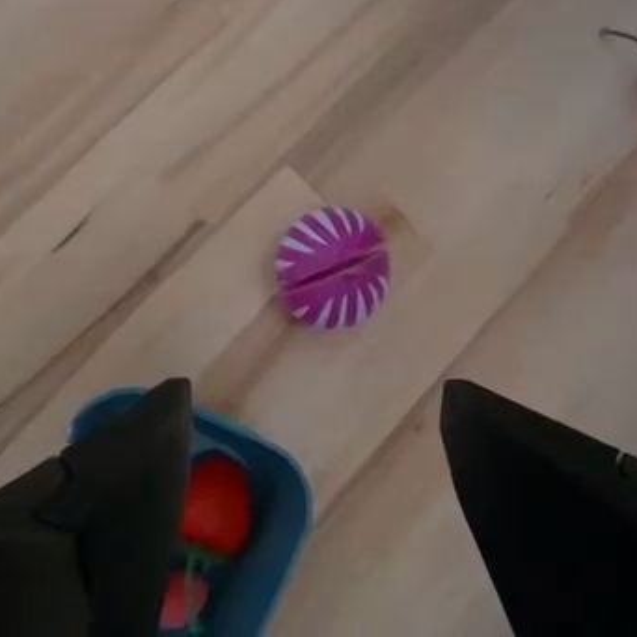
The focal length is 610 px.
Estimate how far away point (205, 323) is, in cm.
30.0
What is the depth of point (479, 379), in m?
0.32
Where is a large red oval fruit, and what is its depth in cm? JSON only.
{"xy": [215, 522], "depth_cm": 26.3}
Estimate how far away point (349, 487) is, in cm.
31.0
